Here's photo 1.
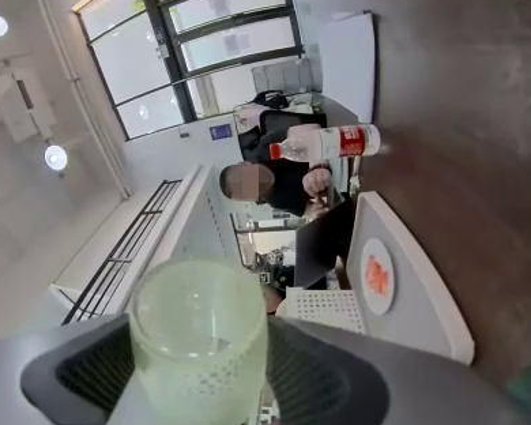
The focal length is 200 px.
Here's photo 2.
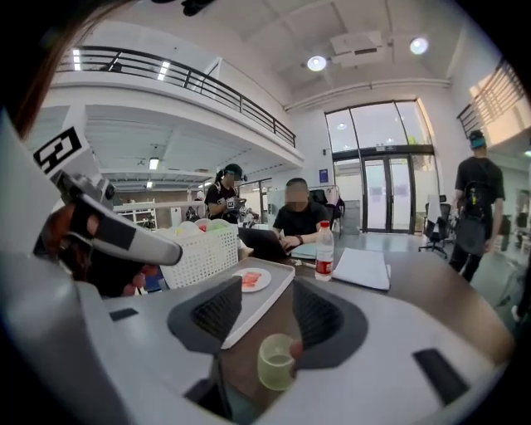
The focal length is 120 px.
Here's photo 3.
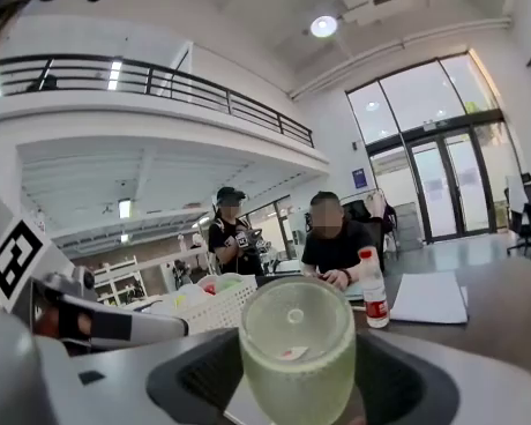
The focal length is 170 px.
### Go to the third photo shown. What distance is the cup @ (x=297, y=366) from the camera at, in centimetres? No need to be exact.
5 centimeters

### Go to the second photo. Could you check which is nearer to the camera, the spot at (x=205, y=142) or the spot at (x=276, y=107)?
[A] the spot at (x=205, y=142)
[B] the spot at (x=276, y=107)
[A] the spot at (x=205, y=142)

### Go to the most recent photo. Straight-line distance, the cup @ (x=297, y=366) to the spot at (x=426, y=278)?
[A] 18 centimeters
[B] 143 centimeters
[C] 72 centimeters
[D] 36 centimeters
[C] 72 centimeters

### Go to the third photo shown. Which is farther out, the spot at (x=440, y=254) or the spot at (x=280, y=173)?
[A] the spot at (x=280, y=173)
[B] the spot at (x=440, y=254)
[A] the spot at (x=280, y=173)

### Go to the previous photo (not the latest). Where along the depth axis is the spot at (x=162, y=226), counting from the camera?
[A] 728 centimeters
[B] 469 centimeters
[B] 469 centimeters

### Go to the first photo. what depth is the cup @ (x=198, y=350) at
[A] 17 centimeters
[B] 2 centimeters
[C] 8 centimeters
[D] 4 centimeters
[C] 8 centimeters

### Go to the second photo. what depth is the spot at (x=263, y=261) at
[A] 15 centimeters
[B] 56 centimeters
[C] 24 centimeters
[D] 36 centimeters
[B] 56 centimeters

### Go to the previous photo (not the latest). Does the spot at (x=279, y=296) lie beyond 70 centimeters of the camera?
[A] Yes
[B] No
[B] No

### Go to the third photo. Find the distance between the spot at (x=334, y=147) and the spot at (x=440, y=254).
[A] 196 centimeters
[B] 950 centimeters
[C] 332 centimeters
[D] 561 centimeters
[C] 332 centimeters

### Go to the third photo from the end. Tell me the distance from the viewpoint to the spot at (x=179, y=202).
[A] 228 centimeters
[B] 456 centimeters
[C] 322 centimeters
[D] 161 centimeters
[C] 322 centimeters

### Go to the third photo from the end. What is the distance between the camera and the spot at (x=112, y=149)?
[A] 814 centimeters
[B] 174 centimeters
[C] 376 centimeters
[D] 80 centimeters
[C] 376 centimeters

